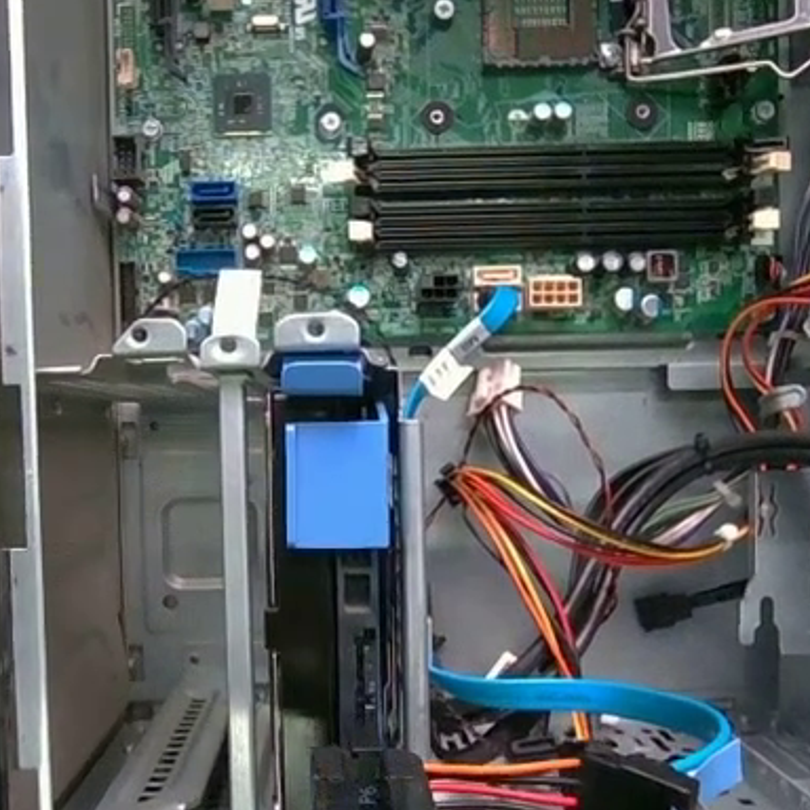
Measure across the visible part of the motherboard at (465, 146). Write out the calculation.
Physical size ≈ 23.3 cm
Edges: (114, 146), (775, 146)
Apparent size = 775 - 114 = 661 px
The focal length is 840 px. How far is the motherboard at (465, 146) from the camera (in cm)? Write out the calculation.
Depth = focal length · physical size / apparent size = 840 · 23.3 / 661 = 29.6 cm
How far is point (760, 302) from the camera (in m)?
0.28
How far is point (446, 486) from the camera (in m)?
0.30
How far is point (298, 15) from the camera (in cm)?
30.3
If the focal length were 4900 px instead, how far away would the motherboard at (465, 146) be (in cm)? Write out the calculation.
Depth = focal length · physical size / apparent size = 4900 · 23.3 / 661 = 172.7 cm
